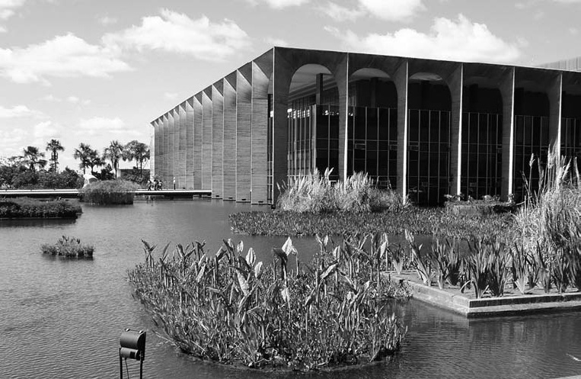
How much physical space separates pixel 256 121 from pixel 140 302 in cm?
2977

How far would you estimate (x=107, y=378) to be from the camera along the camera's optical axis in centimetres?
618

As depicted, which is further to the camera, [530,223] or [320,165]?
[320,165]

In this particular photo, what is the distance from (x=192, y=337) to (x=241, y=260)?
41.1 inches

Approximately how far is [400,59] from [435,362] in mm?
30995

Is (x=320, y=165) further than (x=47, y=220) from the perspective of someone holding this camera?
Yes

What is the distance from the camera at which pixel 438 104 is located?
41312mm

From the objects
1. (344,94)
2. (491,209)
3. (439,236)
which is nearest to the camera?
(439,236)

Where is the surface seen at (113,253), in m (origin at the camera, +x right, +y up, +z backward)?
(-4.66, -1.68, -15.60)

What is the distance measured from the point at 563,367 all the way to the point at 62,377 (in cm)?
547

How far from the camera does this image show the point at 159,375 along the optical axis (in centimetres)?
630

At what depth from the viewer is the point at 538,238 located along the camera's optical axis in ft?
34.8

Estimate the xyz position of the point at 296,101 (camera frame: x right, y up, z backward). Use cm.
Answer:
(50, 719, -4875)

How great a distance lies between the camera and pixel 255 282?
643 cm

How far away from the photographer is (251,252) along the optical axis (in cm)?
738

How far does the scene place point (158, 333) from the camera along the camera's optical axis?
7641 mm

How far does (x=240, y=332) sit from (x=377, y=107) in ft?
111

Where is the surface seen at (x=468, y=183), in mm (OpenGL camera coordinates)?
(12184, 417, -40594)

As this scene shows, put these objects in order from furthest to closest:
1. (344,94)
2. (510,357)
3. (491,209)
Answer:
1. (344,94)
2. (491,209)
3. (510,357)

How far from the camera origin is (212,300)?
700 cm

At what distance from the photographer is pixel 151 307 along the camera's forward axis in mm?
8742

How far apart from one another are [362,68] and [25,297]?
93.1 ft

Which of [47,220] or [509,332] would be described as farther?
[47,220]
